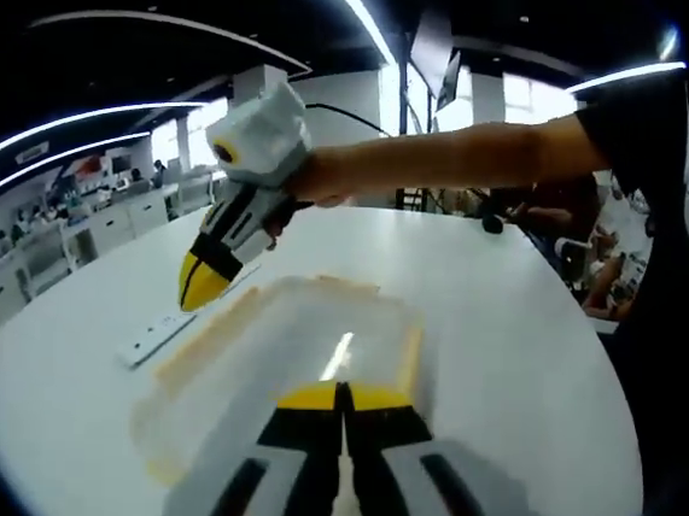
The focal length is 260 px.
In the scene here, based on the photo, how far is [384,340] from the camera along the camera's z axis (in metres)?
0.271

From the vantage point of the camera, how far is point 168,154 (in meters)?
5.316

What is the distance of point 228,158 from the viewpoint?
0.583ft

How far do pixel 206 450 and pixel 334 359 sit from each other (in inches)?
6.17

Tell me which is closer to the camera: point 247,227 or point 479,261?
point 247,227

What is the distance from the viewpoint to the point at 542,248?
942 mm

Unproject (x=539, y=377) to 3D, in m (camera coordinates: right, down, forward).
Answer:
(0.210, 0.126, 0.188)

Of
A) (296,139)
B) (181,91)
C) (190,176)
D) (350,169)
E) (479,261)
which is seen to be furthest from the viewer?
(181,91)

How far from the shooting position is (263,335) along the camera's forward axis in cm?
27.9

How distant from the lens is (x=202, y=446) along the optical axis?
5.53 inches

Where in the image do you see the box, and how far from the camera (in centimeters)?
(287, 350), 25.9 centimeters

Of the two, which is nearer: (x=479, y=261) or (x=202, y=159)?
(x=479, y=261)

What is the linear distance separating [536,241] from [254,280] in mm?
1261

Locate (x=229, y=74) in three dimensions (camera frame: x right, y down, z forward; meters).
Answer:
(-2.180, -3.575, 3.571)

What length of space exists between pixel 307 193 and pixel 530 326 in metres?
0.323

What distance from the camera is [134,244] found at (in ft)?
2.015

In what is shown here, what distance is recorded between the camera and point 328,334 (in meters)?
0.283

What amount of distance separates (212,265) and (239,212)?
0.186 feet
